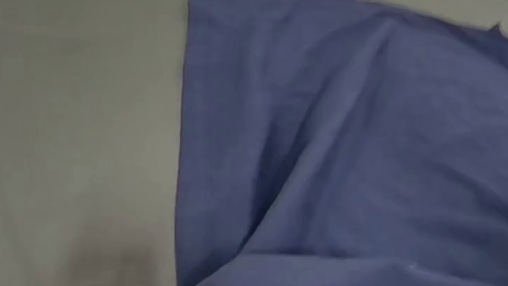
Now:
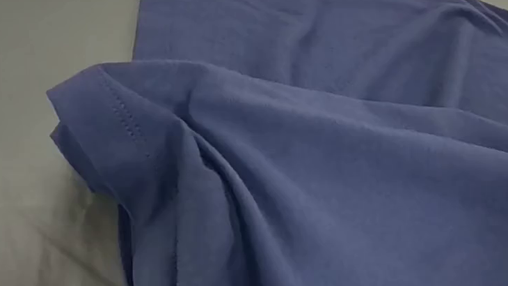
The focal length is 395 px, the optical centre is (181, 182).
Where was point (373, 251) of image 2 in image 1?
[327, 102]
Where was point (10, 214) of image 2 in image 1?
[141, 79]
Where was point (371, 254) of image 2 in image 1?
[326, 102]
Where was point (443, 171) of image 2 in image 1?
[366, 76]
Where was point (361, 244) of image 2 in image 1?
[320, 98]
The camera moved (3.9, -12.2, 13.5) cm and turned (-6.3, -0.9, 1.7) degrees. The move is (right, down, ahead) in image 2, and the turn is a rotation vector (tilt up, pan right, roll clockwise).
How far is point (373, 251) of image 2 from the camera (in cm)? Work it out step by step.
In image 1: (327, 102)
Lens distortion: too large to triangulate
Depth by eye ≈ 13.9 cm
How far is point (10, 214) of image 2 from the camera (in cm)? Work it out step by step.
In image 1: (141, 79)
Lens distortion: too large to triangulate
Depth by eye ≈ 14.7 cm
